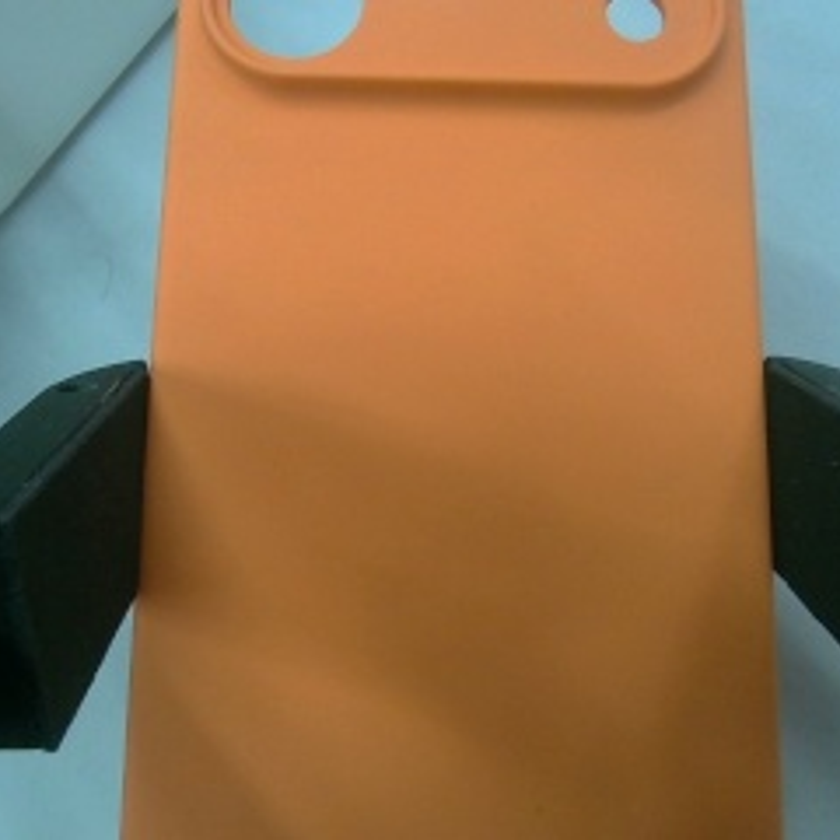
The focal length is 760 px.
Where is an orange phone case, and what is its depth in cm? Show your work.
Pixel: (456, 652)
Edge pixels: (152, 420), (761, 420)
Size in the image = 761 − 152 = 609 px
Actual size ≈ 7.2 cm
Depth = focal length × actual size / size in the image = 760 × 7.2 / 609 = 9.0 cm
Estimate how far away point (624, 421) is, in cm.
8.9
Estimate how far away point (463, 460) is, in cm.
8.9
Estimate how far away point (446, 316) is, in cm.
9.0
